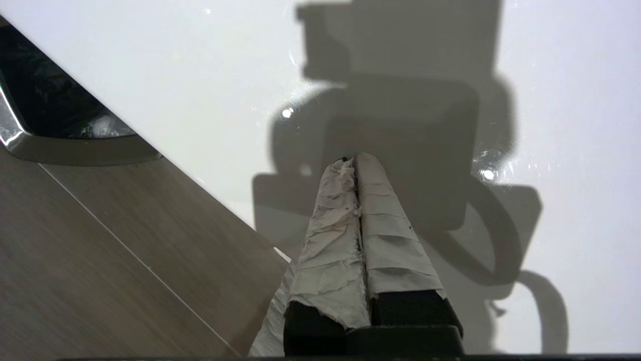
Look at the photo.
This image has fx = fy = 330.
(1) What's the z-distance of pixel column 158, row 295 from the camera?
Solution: 0.453 m
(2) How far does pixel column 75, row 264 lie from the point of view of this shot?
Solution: 0.390 m
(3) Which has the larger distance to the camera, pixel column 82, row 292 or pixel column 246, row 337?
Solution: Pixel column 246, row 337
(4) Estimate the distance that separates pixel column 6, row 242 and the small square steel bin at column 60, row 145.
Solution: 0.118 m
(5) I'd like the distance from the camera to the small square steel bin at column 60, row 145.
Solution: 0.375 m
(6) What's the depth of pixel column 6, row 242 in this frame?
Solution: 0.348 m
